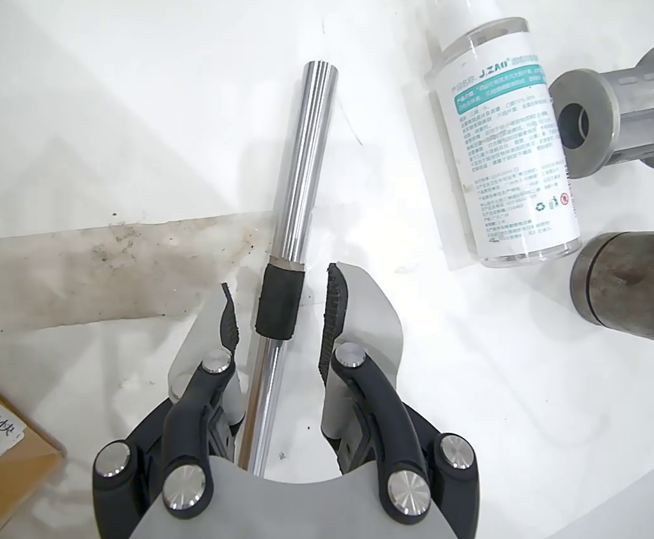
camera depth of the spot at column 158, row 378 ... 0.149 m
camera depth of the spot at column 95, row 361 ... 0.145 m
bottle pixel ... column 501, row 144
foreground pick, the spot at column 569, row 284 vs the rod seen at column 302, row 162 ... the rod seen at column 302, row 162
